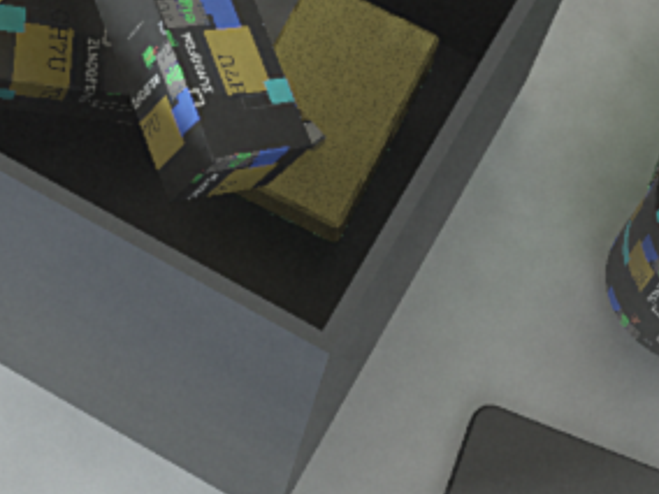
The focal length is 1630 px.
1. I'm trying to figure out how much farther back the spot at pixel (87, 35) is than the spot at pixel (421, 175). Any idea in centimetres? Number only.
15.8
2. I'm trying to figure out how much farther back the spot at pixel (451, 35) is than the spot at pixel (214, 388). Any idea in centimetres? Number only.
20.6
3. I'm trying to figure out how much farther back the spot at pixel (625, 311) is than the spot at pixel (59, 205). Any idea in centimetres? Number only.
22.9
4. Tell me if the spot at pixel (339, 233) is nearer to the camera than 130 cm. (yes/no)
yes
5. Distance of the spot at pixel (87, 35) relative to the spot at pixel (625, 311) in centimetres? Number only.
27.6
